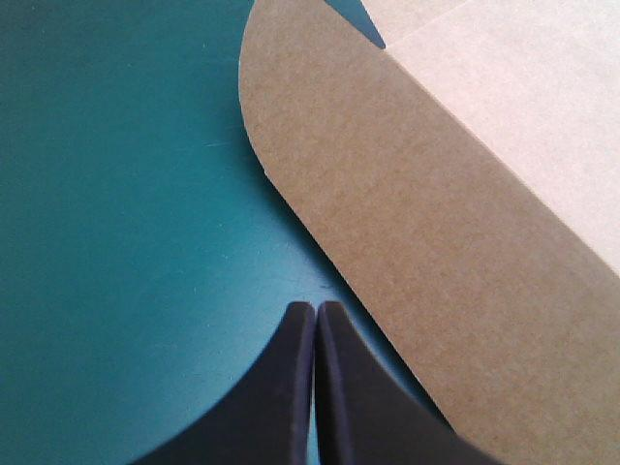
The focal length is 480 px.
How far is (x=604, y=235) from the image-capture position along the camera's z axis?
0.669 ft

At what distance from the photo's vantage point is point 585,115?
9.23 inches

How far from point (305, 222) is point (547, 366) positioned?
0.142 meters

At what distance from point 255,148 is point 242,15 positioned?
14.4cm

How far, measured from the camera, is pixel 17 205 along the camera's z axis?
0.298m

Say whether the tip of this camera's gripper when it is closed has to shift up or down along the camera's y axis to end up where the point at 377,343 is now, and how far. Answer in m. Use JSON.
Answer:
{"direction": "down", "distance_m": 0.040}

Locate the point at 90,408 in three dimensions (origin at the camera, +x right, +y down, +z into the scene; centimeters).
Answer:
(-10.9, 9.9, 24.1)

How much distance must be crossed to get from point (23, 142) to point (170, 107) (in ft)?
0.320

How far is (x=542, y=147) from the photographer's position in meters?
0.226

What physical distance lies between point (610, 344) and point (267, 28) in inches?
9.75

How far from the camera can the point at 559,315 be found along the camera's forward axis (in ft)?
0.669

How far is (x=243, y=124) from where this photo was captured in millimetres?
336

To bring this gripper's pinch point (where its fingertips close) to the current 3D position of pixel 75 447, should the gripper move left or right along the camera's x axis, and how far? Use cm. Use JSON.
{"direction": "left", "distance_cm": 11.3}

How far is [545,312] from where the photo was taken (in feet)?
0.679

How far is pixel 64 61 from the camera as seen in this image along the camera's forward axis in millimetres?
360

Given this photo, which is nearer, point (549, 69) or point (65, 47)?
point (549, 69)

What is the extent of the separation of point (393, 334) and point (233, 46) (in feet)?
0.817

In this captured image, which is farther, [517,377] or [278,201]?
[278,201]

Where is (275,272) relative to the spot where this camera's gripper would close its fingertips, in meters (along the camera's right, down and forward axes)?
(-0.021, 0.005, 0.157)

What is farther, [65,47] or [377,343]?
[65,47]

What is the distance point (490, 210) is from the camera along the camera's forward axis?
220 millimetres

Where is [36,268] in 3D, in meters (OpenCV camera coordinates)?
(-0.156, 0.034, 0.277)

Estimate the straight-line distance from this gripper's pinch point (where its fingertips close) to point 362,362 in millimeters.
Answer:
35

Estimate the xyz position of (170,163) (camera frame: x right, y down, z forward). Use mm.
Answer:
(-91, -31, 316)
